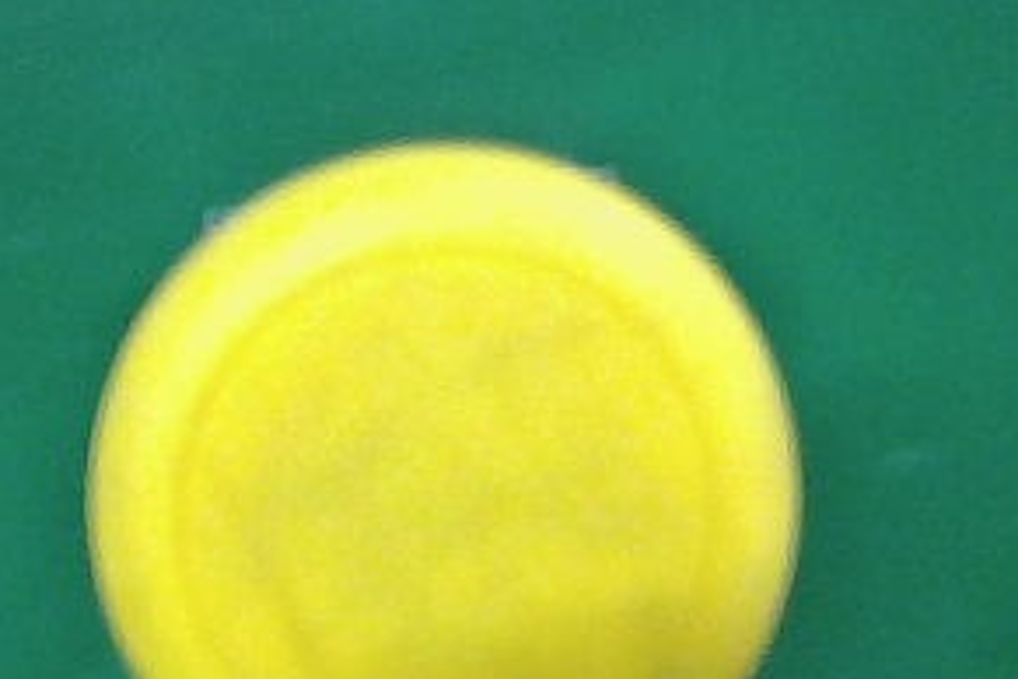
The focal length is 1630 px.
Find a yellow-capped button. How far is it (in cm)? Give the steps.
Location: (449, 495)
Opposite edges: (92, 497), (799, 497)
Apparent size = 799 - 92 = 707 px
Actual size ≈ 6.4 cm
Distance = focal length · actual size / apparent size = 1630 · 6.4 / 707 = 14.8 cm
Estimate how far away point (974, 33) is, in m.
0.152
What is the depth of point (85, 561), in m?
0.156
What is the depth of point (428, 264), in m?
0.141
